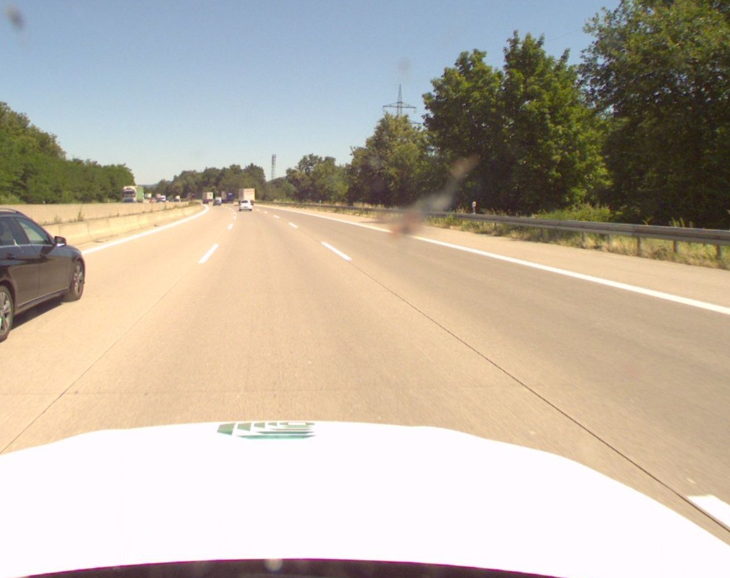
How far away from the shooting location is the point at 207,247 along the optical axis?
1919 centimetres

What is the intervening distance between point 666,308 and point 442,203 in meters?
36.3

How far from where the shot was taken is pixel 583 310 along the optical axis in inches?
341

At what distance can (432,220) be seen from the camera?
108 ft

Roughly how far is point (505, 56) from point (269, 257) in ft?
80.2

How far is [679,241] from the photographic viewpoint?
1554 cm

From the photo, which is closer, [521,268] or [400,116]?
[521,268]

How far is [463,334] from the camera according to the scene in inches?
278

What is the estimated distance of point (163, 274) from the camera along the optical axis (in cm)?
1229

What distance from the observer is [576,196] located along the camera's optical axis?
1339 inches

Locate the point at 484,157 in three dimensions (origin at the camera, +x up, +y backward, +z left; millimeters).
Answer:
(8040, -37872, -7007)

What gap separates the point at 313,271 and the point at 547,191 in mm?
24428

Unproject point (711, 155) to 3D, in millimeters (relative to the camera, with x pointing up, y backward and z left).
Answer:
(4109, -19863, -10198)

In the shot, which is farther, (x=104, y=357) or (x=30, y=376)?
(x=104, y=357)

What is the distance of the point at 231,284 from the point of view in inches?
427

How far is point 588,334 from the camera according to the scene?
23.6 ft

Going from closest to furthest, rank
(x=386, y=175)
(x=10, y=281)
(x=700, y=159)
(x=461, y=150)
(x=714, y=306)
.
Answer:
1. (x=10, y=281)
2. (x=714, y=306)
3. (x=700, y=159)
4. (x=461, y=150)
5. (x=386, y=175)

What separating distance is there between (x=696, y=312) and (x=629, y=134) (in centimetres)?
1641

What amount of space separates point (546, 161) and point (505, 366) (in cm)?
3016

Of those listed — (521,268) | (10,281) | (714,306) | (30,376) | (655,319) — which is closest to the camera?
(30,376)

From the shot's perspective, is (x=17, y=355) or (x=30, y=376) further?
(x=17, y=355)

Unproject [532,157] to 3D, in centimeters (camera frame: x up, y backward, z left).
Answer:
(696, -3298, -853)

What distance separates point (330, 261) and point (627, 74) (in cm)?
1267
